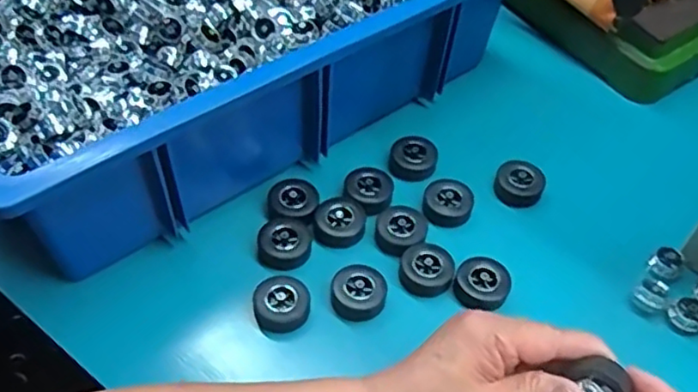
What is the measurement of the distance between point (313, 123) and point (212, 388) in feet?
0.722

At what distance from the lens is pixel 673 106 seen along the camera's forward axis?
0.596m

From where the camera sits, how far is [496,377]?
32.9 cm

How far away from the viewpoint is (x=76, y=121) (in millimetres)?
475

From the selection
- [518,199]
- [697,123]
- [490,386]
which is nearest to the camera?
[490,386]

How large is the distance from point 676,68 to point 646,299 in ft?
0.823

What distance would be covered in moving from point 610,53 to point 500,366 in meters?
0.389

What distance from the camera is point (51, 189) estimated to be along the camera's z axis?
0.360 m

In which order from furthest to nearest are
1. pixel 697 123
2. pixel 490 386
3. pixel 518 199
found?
1. pixel 697 123
2. pixel 518 199
3. pixel 490 386

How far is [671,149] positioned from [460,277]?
0.835 ft

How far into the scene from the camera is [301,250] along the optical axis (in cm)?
45.6

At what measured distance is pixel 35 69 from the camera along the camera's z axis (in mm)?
538

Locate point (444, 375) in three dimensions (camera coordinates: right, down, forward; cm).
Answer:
(5.0, 9.3, 32.3)

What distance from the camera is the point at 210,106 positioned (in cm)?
40.0

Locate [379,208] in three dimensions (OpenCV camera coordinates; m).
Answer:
(0.024, 0.011, 0.482)

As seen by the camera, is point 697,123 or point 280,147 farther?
point 697,123

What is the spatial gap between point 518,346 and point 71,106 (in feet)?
1.169

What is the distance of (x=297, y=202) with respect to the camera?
1.593 ft

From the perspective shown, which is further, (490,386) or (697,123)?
(697,123)

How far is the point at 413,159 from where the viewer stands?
0.518 metres

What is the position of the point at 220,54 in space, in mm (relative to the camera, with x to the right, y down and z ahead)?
(-110, -119, 569)

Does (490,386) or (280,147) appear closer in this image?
(490,386)

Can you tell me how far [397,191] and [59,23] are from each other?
33.4 cm
